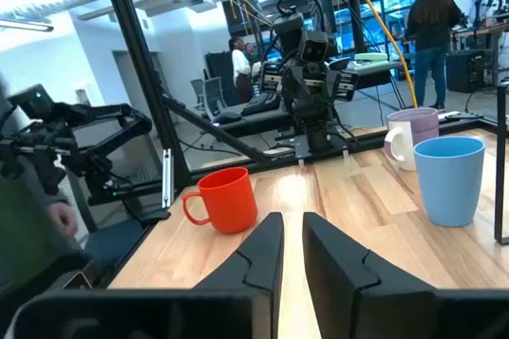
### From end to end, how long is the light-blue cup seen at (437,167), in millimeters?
116

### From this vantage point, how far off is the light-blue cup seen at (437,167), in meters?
0.367

